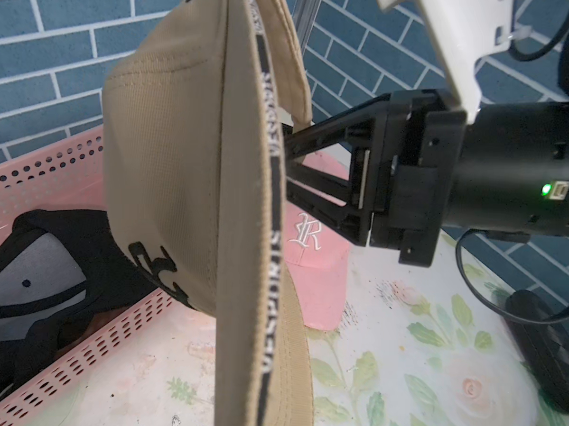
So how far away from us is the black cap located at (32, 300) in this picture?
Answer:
31.3 centimetres.
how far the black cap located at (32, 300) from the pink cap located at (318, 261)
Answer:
35.5 centimetres.
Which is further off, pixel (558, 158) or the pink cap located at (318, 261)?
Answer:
The pink cap located at (318, 261).
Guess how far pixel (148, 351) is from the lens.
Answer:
33.7 centimetres.
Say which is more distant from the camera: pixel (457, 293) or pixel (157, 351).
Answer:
Pixel (457, 293).
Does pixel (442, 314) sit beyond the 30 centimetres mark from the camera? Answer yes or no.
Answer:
Yes.
